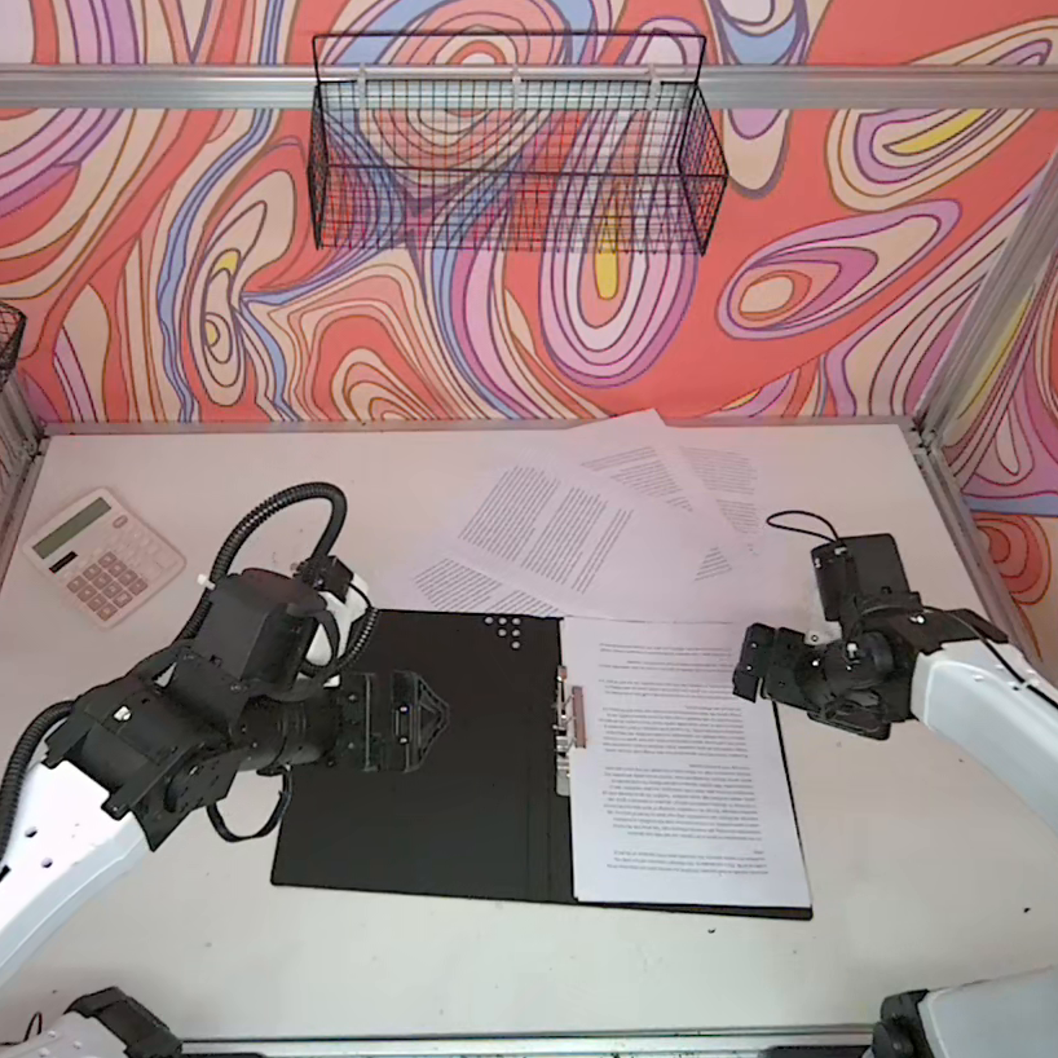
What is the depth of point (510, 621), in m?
1.05
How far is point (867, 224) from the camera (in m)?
1.07
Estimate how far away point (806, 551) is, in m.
1.11
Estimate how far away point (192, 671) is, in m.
0.56
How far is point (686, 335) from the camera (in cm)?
118.3
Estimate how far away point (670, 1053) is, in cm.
78.4
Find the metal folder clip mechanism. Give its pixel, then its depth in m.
(569, 697), 0.973 m
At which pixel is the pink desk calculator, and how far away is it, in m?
(98, 549), 1.071 m
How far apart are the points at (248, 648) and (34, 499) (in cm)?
73.7
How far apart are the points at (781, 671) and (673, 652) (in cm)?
20.3
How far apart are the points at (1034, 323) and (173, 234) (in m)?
0.98
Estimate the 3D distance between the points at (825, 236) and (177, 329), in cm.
76.8
